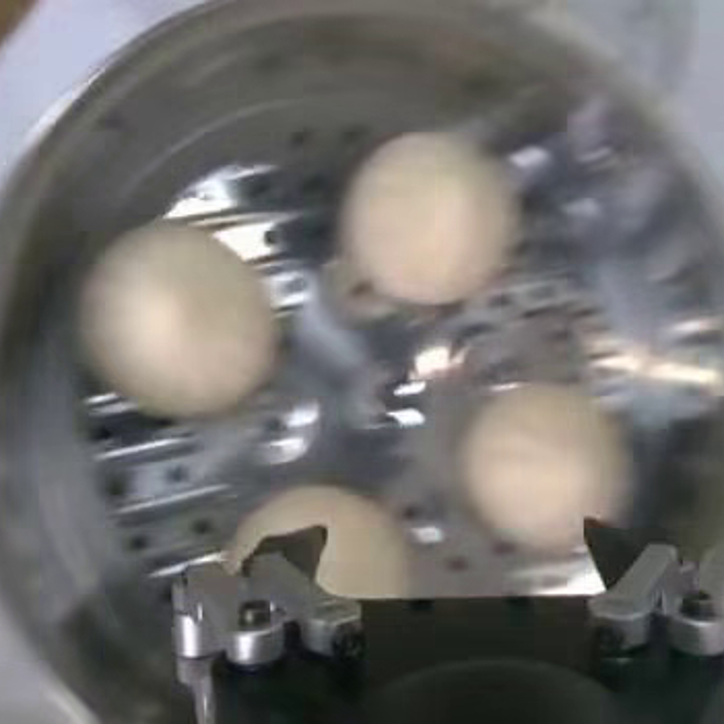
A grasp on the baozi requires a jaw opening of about 2.9 in.
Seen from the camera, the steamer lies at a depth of 8.4 in.
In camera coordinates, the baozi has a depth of 11.2 in.
